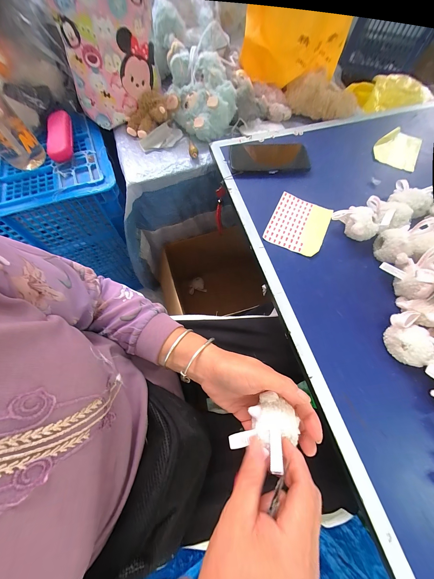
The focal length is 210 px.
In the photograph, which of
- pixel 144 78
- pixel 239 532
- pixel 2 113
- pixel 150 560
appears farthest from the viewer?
pixel 144 78

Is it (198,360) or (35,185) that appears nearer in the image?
(198,360)

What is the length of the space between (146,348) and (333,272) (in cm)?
31.9

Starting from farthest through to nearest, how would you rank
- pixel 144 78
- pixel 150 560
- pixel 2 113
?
pixel 144 78, pixel 2 113, pixel 150 560

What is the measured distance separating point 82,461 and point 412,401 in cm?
38.5

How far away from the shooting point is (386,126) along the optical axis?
1.586 feet

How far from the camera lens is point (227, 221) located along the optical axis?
0.650 meters

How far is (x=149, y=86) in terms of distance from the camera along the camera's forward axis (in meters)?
0.481

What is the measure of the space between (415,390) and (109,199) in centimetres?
65.0

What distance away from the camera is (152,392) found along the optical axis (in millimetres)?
317

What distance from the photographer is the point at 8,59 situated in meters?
0.449

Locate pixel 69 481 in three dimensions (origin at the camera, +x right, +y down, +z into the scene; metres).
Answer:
(-0.119, 0.155, 0.171)

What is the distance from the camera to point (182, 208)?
0.570 m

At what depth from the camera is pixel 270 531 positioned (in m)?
0.165

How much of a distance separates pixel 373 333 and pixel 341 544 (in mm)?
653

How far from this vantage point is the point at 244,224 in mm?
391

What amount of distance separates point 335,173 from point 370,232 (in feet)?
0.608

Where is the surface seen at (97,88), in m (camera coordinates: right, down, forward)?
(-0.253, -0.425, 0.447)

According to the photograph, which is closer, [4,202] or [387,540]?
[387,540]

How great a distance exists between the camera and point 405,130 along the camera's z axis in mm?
483

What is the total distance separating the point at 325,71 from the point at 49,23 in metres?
0.616

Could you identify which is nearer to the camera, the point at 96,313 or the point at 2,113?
the point at 96,313

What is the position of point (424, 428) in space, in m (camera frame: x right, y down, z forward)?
(0.263, 0.175, 0.268)
